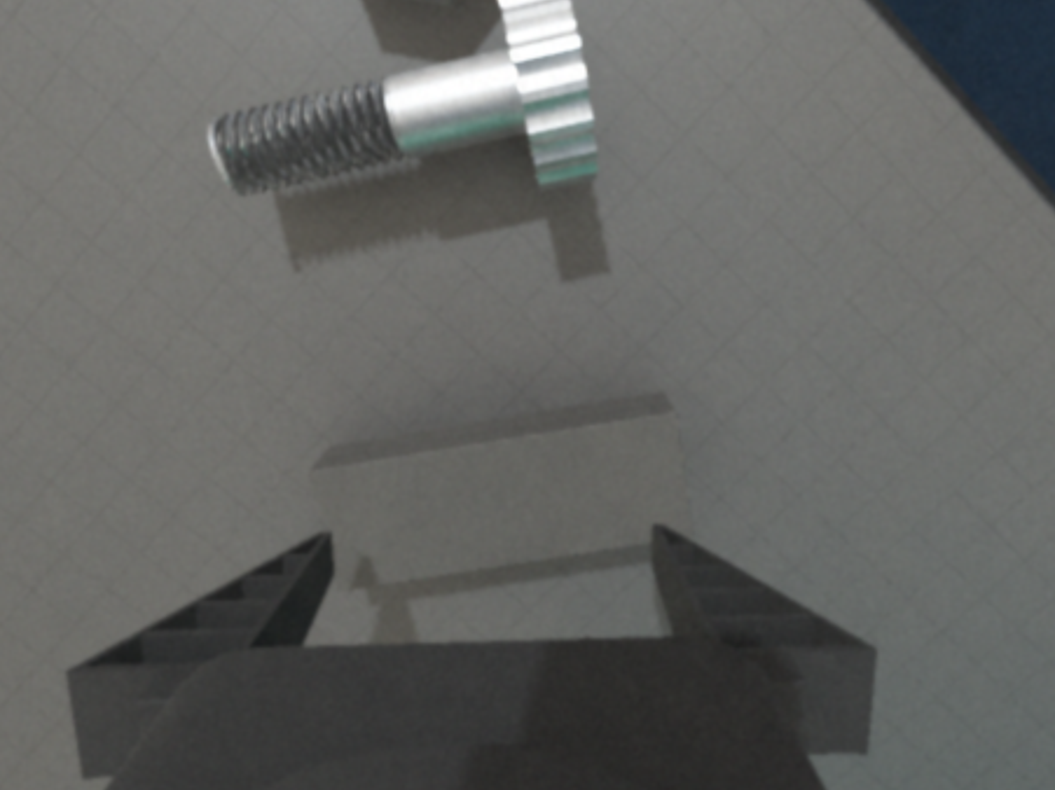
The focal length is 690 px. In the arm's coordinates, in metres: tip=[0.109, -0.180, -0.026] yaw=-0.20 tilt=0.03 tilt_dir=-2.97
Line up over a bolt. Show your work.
Bolt: at (433, 106)
Going straight down, the gripper lands at: (498, 512)
Gap right in the picture ≈ -0.011 m
Gap up in the picture ≈ 0.104 m
Picture right, in the arm's axes = (cos(yaw), sin(yaw)) = (cos(-0.20), sin(-0.20)) = (0.980, -0.199)
Picture up, in the arm's axes = (-sin(yaw), cos(yaw)) = (0.199, 0.980)
Move = gap right · picture right + gap up · picture up = -0.011 · (0.980, -0.199) + 0.104 · (0.199, 0.980) = (0.010, 0.104) m
New position = tip + move = (0.109, -0.180) + (0.010, 0.104) = (0.119, -0.076) m
Length of the move = √(0.010² + 0.104²) = 0.104 m
Lined up before moving (within 0.02 m)? 0.104 ≥ 0.02, so no
